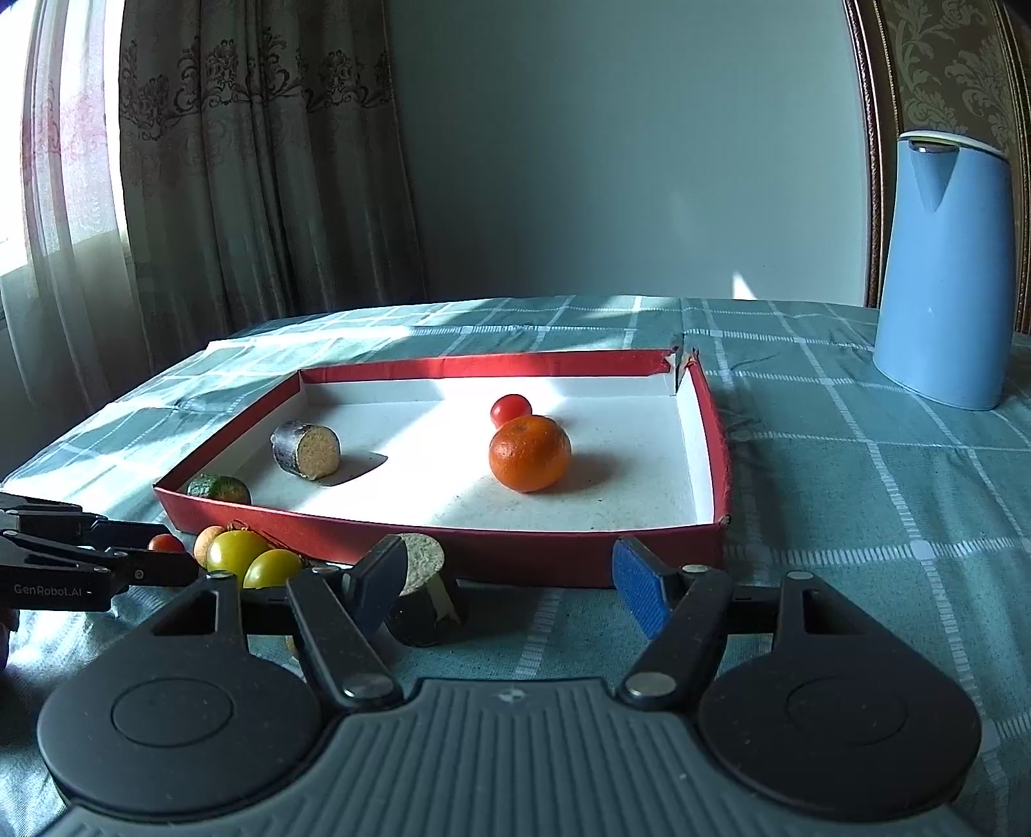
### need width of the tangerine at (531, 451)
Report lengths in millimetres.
44 mm

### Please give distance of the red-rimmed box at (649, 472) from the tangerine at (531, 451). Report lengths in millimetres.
68 mm

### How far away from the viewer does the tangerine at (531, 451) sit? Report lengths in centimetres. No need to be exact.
25 cm

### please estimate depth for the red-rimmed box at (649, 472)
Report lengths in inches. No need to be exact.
10 in

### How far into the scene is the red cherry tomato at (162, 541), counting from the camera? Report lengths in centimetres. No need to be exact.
21 cm

